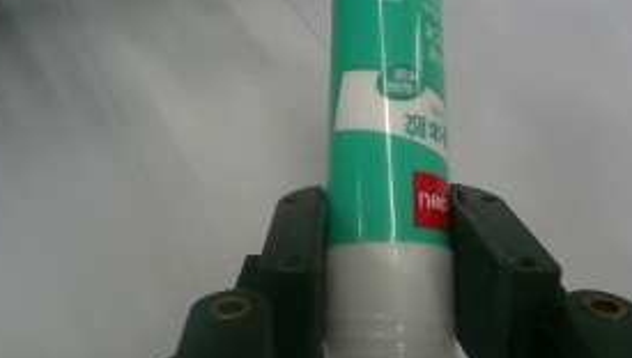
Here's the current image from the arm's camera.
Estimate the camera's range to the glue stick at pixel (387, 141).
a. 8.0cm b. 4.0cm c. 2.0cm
a
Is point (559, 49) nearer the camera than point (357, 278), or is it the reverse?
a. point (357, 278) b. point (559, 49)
a
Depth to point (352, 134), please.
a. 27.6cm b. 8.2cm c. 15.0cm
b
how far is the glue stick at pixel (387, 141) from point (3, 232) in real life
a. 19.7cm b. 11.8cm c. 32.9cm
a
